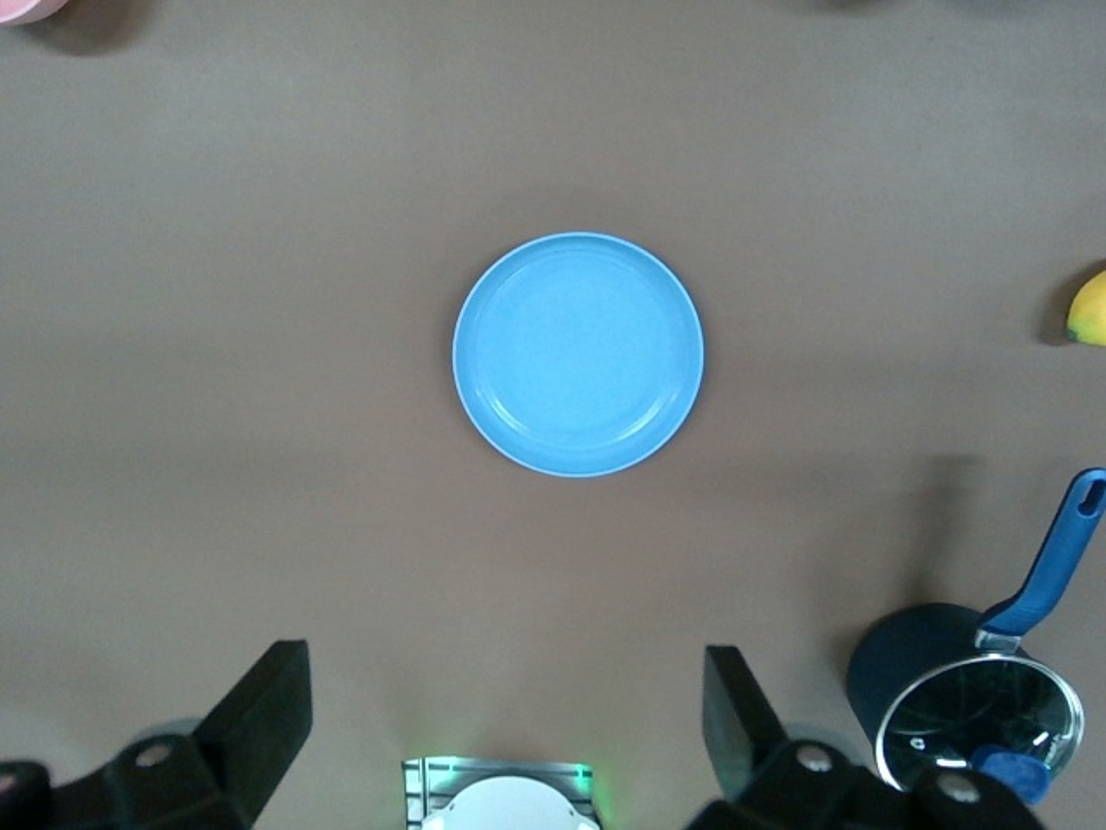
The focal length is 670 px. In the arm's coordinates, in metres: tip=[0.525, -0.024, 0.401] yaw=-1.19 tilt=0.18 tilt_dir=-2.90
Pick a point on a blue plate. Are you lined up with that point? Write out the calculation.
Blue plate: at (578, 341)
Spot straight below the gripper: (550, 351)
Gap right in the image: about 0.022 m
Gap up in the image: about 0.007 m
Image right, in the arm's axes = (cos(yaw), sin(yaw)) = (cos(-1.19), sin(-1.19)) = (0.372, -0.928)
Image up, in the arm's axes = (-sin(yaw), cos(yaw)) = (0.928, 0.372)
Move = gap right * image right + gap up * image up = 0.022 * (0.372, -0.928) + 0.007 * (0.928, 0.372) = (0.015, -0.018) m
New position = tip + move = (0.525, -0.024) + (0.015, -0.018) = (0.540, -0.042) m
Length of the move = sqrt(0.015^2 + (-0.018)^2) = 0.023 m
Lined up (within 0.02 m)? 0.023 >= 0.02, so no
